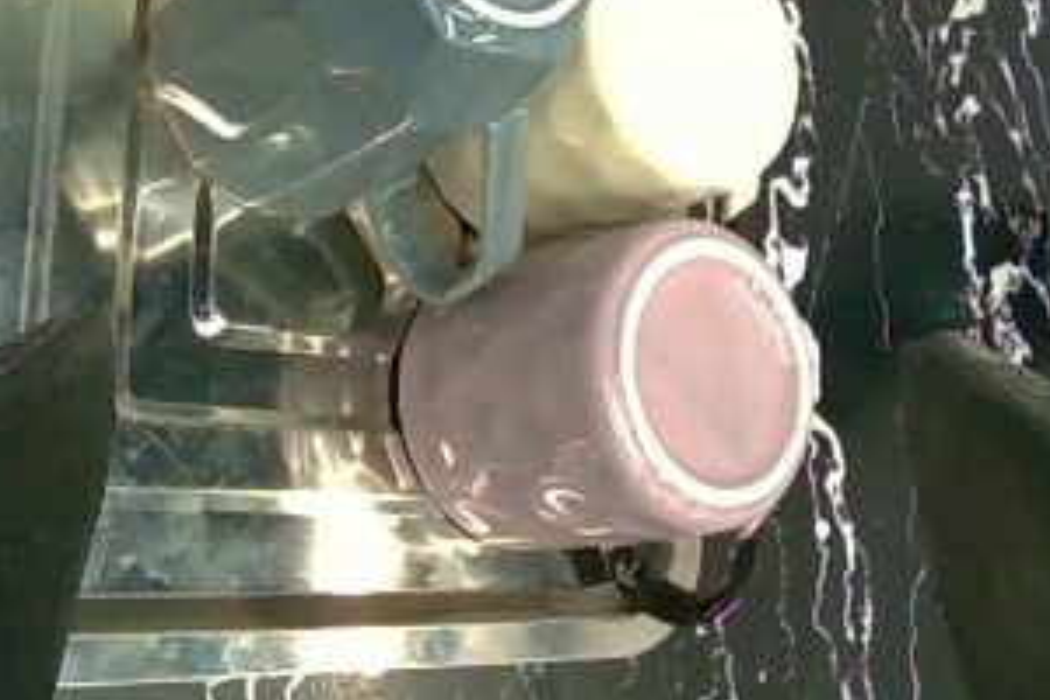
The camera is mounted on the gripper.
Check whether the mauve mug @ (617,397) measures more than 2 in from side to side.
Yes.
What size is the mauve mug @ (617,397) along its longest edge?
4.6 in.
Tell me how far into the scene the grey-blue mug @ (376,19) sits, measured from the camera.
11.7 in.
